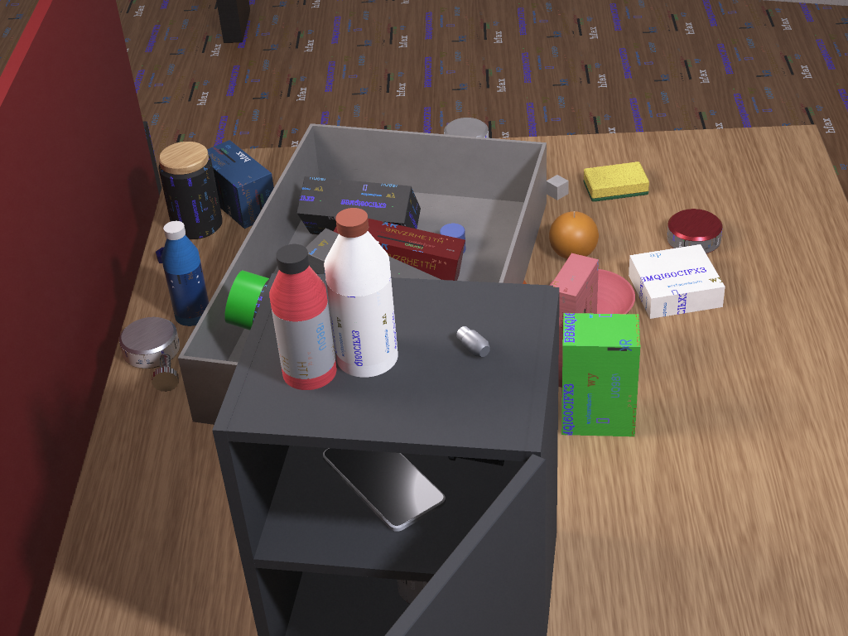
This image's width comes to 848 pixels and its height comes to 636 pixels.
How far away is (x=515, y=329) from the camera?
1.376 m

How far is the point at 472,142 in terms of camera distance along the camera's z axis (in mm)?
2174

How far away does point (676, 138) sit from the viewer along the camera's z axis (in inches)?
92.68

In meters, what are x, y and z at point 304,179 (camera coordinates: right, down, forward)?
(-0.191, -0.222, 2.128)

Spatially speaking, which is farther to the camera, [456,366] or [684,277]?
[684,277]

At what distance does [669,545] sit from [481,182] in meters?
0.792

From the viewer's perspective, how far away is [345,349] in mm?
1315

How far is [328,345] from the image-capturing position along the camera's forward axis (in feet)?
4.279

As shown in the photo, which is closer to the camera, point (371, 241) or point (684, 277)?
point (371, 241)

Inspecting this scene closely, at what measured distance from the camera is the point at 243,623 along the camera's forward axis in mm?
1595

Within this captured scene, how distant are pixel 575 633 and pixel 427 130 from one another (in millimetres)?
2620

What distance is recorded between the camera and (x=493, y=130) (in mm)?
3979

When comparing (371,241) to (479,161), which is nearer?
(371,241)

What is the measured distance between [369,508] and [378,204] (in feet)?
2.446

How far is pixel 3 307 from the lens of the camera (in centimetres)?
166.1

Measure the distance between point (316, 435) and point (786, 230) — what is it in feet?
3.688

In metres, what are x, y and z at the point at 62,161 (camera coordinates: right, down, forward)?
(-0.521, -0.225, 1.918)
